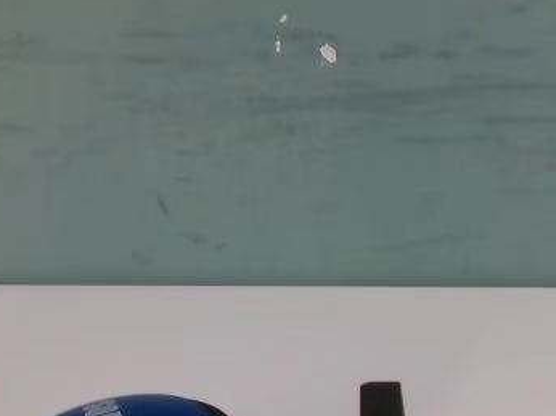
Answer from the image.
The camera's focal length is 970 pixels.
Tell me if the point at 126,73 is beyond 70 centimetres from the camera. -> No
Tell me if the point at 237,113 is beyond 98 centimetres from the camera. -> No
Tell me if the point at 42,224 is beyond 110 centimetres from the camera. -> No
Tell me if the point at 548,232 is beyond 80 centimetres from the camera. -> No
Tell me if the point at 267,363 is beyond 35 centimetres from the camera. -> Yes
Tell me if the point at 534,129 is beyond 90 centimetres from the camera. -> No
